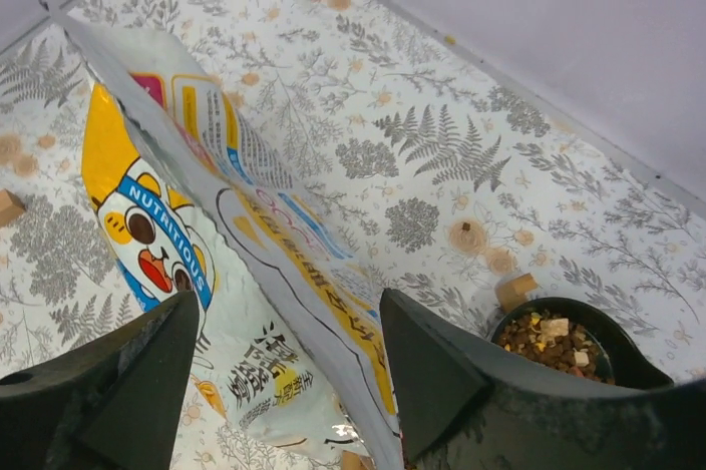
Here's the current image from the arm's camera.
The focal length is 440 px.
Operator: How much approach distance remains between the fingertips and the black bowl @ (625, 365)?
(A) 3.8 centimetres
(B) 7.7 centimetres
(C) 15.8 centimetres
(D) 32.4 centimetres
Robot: B
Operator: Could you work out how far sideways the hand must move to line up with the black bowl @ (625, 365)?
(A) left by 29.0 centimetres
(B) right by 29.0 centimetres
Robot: B
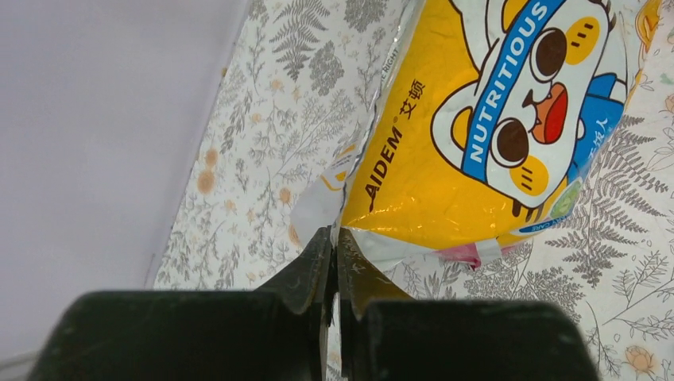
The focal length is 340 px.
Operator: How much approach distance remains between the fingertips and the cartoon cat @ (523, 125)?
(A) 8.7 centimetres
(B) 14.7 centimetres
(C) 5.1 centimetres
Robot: C
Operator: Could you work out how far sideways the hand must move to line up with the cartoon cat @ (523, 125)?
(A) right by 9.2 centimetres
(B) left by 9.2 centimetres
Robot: A
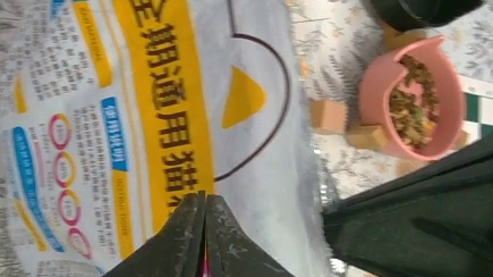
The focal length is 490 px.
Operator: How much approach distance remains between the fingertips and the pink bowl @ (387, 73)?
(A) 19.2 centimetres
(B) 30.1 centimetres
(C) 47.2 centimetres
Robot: B
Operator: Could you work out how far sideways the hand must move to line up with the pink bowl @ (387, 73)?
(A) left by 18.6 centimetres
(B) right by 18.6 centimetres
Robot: B
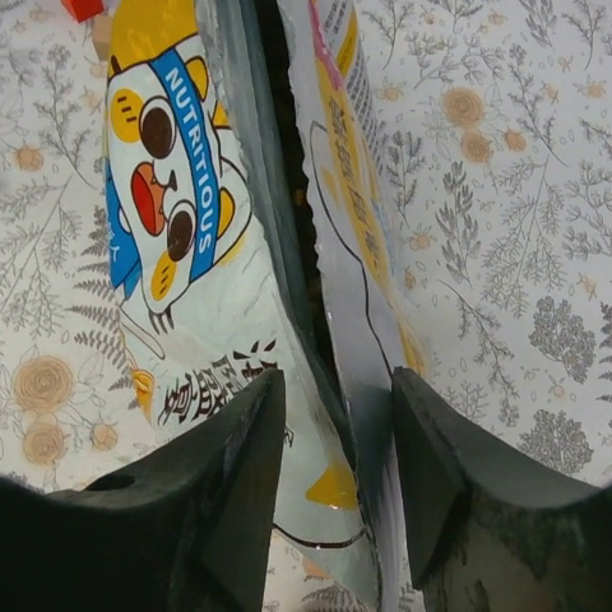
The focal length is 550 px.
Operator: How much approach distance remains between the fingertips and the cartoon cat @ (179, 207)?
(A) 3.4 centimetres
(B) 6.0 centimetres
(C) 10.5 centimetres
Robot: C
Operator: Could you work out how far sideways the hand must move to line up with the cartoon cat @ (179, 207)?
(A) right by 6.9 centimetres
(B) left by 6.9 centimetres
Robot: B
